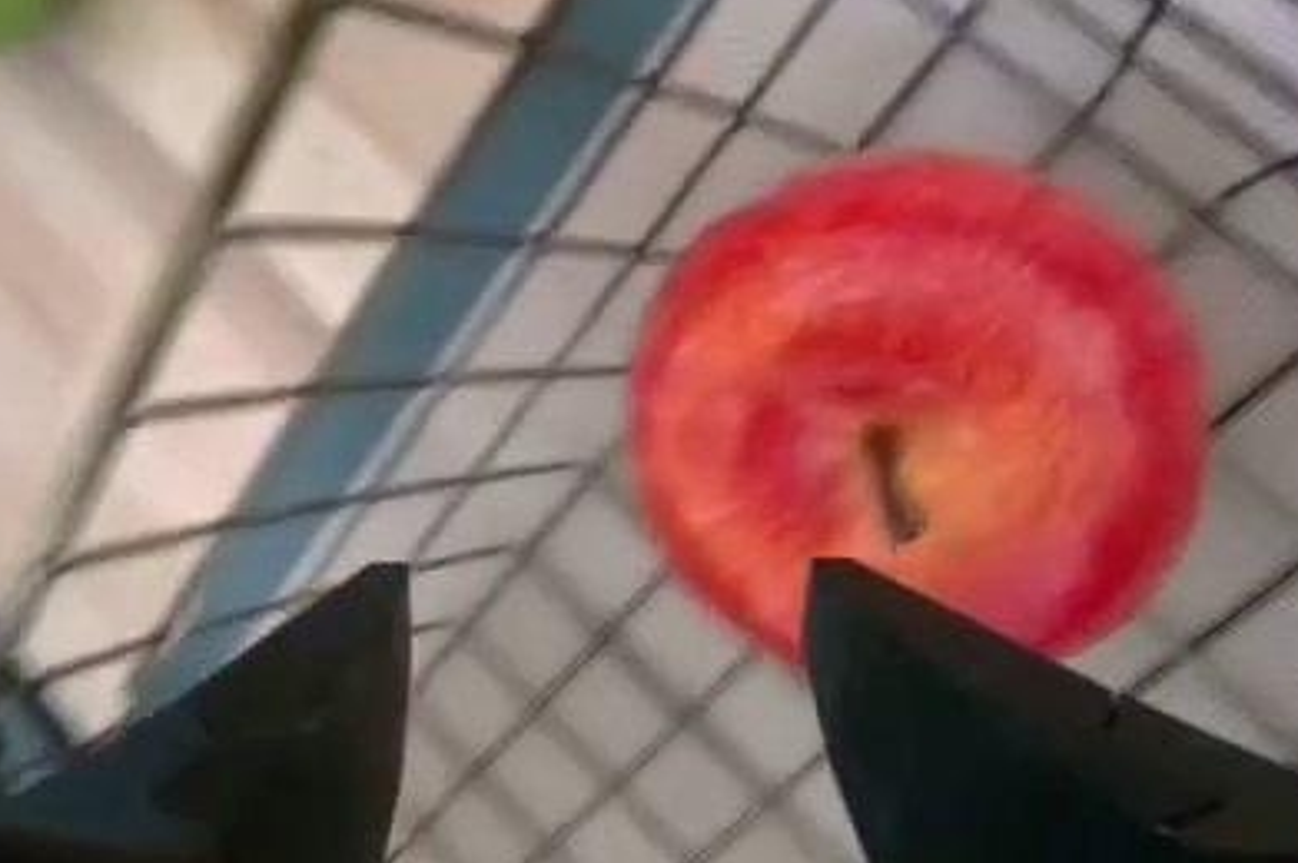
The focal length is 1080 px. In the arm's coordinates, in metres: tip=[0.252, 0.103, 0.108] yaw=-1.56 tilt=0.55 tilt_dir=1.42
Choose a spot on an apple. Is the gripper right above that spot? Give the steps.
Apple: pixel (914, 373)
Spot straight below the gripper: (741, 487)
Error right in the picture ≈ 0.019 m
Error up in the picture ≈ 0.018 m
Picture right, in the arm's axes = (cos(yaw), sin(yaw)) = (cos(-1.56), sin(-1.56)) = (0.011, -1.000)
Picture up, in the arm's axes = (-sin(yaw), cos(yaw)) = (1.000, 0.011)
Move = error right × picture right + error up × picture up = 0.019 × (0.011, -1.000) + 0.018 × (1.000, 0.011) = (0.018, -0.019) m
New position = tip + move = (0.252, 0.103) + (0.018, -0.019) = (0.270, 0.084) m
Length of the move = √(0.018² + (-0.019)²) = 0.026 m
Lined up (within 0.02 m)? 0.026 ≥ 0.02, so no
